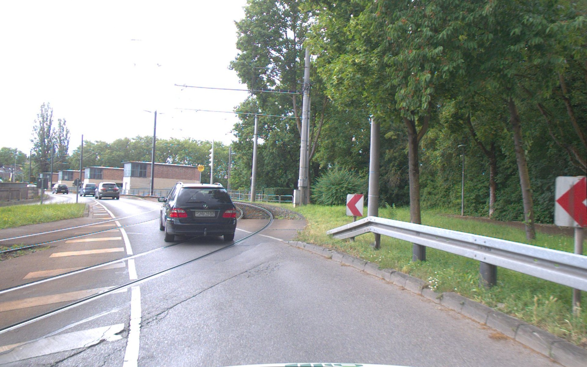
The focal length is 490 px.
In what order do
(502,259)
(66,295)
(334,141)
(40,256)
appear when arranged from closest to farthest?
(502,259), (66,295), (40,256), (334,141)

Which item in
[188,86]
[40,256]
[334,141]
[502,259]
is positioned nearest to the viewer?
[502,259]

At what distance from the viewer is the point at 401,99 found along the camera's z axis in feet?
33.9

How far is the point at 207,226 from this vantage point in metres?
11.6

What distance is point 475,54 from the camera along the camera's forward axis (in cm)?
1073

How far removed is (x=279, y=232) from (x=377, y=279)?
25.2ft

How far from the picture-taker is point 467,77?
10866 mm

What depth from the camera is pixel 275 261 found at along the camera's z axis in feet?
31.7

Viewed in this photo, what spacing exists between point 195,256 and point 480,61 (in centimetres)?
710

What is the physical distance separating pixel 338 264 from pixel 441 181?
26.1m

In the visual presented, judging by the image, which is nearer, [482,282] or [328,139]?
[482,282]

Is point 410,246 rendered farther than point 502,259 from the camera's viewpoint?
Yes

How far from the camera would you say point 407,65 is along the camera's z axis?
10.0 metres

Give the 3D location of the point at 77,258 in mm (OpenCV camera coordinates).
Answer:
(-4376, 1477, 9765)

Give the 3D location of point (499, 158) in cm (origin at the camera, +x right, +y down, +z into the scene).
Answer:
(1249, -132, 3060)

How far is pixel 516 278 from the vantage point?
6.28 metres

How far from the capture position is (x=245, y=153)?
5099 cm

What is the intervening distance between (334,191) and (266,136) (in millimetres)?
28952

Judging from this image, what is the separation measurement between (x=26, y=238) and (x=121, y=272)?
6.43 m

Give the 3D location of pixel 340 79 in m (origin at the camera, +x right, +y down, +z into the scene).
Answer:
(0.96, -2.18, 11.21)

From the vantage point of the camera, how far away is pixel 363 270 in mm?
8599

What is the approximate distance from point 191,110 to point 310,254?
22.5 m
